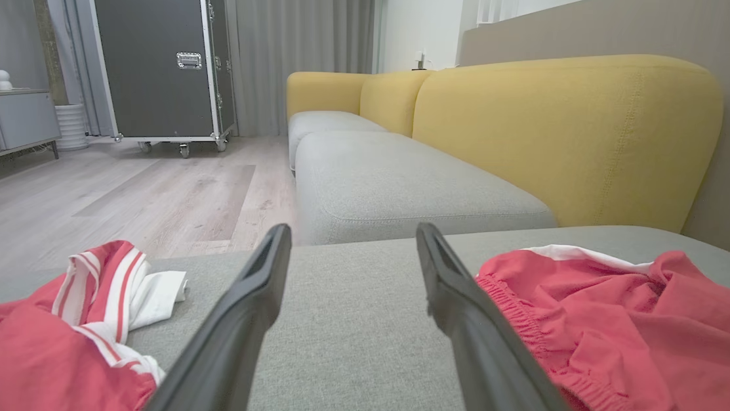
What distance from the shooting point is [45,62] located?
7.291ft

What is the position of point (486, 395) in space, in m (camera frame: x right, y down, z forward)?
(0.026, 0.041, 0.069)

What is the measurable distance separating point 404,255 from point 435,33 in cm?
202.7

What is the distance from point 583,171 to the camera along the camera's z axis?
0.73m

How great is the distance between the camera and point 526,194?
81.1 centimetres

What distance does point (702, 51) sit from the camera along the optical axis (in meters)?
0.74

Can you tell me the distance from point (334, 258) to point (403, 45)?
2588 mm

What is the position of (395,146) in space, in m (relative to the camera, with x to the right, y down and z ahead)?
(0.114, -0.223, 1.216)

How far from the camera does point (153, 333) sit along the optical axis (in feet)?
0.83

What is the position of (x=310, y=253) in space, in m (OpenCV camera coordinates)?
(-0.070, 0.062, 0.413)

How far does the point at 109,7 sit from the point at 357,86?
1751 mm

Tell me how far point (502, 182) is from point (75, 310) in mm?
885

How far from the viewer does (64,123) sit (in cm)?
230.1

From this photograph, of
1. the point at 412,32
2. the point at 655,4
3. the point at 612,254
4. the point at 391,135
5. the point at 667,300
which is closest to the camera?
the point at 667,300

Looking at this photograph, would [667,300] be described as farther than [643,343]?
Yes

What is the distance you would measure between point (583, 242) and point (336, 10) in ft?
11.35

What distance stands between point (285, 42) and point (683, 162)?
3.30 m

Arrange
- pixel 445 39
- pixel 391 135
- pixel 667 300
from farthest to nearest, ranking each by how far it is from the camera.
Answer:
pixel 445 39
pixel 391 135
pixel 667 300

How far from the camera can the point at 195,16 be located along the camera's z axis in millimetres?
2040

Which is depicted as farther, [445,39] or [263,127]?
[263,127]

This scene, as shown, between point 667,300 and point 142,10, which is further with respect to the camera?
point 142,10

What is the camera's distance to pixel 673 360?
221 millimetres

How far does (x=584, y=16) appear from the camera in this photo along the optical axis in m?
1.06
